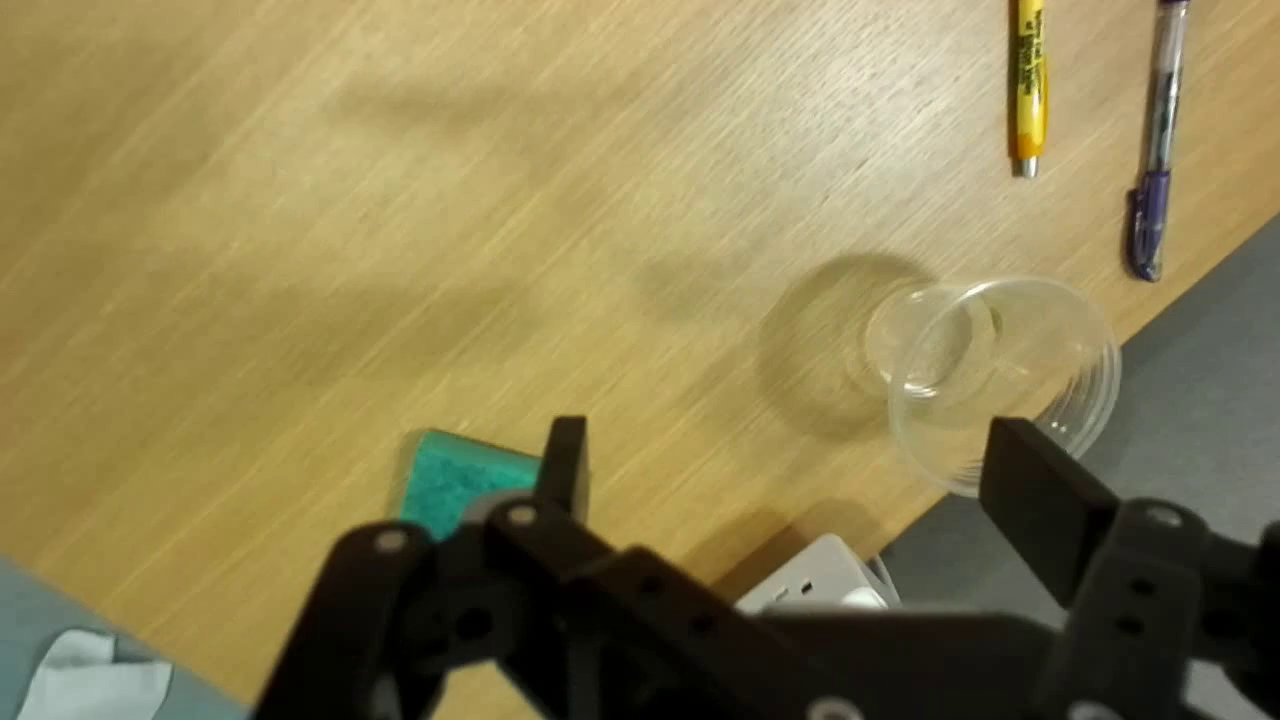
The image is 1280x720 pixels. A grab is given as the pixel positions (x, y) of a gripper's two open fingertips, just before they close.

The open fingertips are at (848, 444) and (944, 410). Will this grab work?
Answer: Yes

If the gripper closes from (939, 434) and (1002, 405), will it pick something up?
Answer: No

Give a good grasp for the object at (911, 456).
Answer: [[869, 446], [926, 415]]

